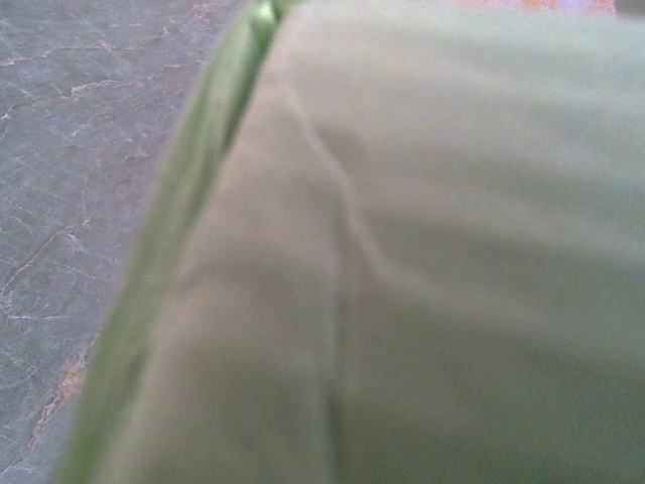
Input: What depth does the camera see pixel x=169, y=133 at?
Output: approx. 31.0 cm
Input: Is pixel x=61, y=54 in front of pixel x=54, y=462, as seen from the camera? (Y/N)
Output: N
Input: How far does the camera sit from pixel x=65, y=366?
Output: approx. 19.8 cm
